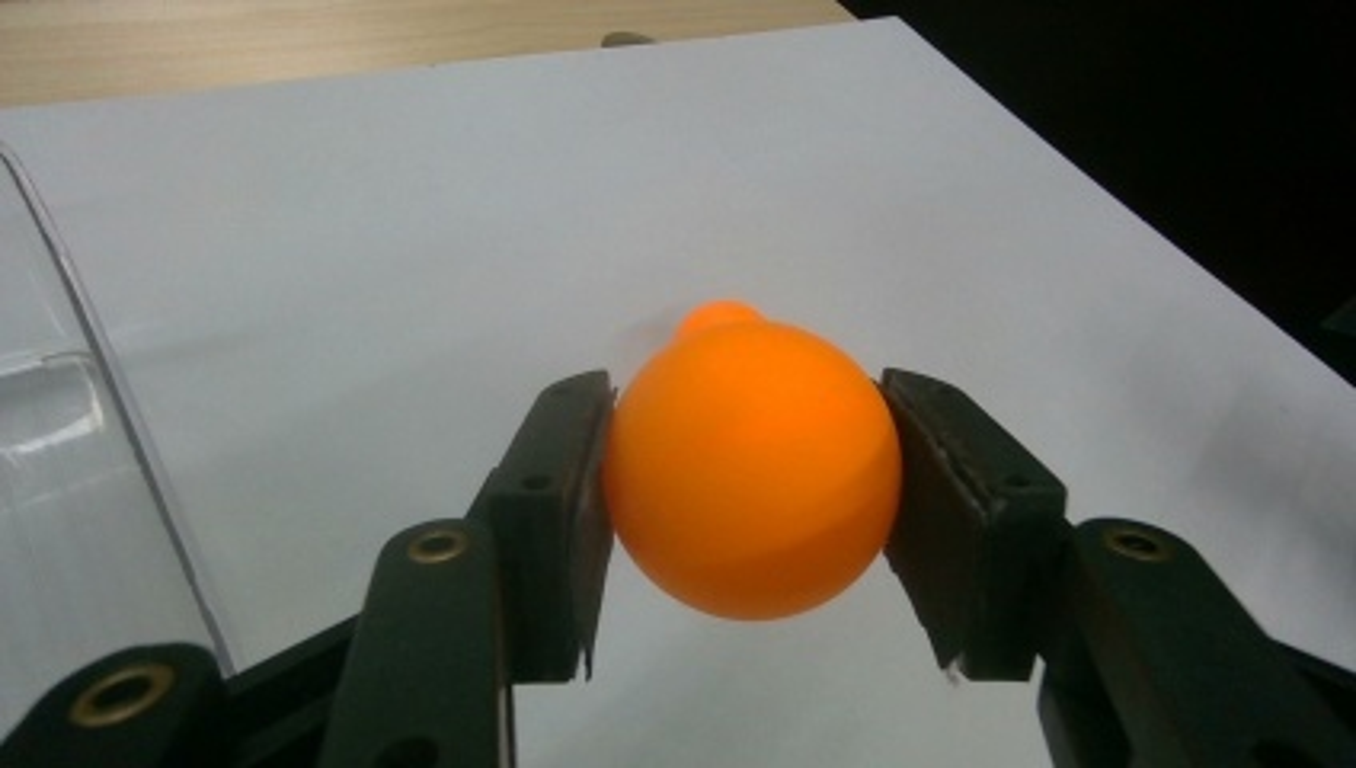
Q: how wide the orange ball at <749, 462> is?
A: roughly 3.3 centimeters
